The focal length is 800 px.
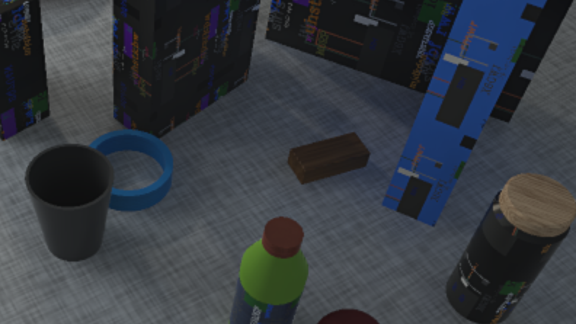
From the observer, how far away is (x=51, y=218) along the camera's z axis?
66.5 centimetres

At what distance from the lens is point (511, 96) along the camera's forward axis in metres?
0.927

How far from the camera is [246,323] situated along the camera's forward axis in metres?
0.657

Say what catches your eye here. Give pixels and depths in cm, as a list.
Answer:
- block (328, 157): 83.8 cm
- jar (511, 247): 67.0 cm

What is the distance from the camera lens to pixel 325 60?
38.61 inches

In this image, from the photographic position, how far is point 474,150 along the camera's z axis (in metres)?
0.913

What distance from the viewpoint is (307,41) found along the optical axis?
3.188 ft

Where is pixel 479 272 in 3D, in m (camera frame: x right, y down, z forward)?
(0.163, 0.096, 0.708)

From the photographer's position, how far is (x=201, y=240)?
2.515 ft

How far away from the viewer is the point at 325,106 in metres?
0.924

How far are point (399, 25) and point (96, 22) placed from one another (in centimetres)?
36.0

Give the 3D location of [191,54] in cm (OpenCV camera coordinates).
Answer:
(-9.8, -10.9, 80.4)
